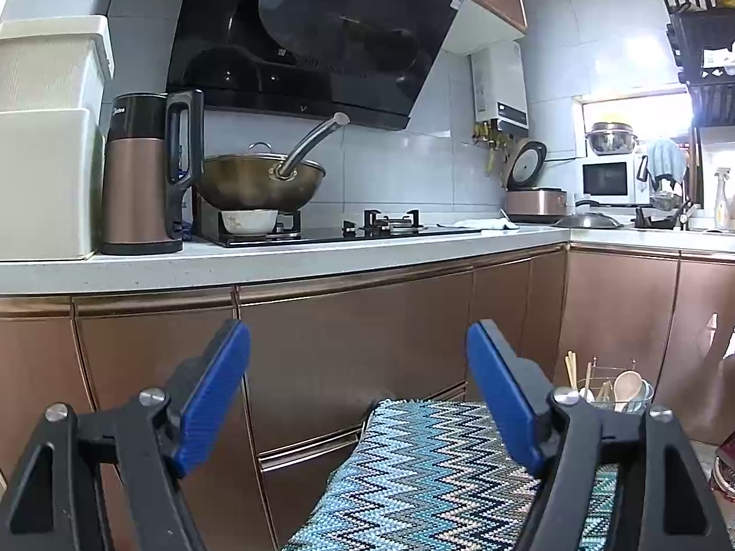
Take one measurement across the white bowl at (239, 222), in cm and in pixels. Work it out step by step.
True size ~ 10.4 cm
Edge pixels: (223, 222), (276, 222)
Size in the image = 276 - 223 = 53 px
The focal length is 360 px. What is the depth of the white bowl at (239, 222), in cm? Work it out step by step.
Distance from the camera = focal length * true size / size in the image = 360 * 10.4 / 53 = 70.6 cm
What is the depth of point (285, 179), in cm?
72.5
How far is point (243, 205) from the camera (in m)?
0.747
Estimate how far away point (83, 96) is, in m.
0.392
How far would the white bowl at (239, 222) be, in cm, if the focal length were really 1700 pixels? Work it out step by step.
Distance from the camera = focal length * true size / size in the image = 1700 * 10.4 / 53 = 333.6 cm
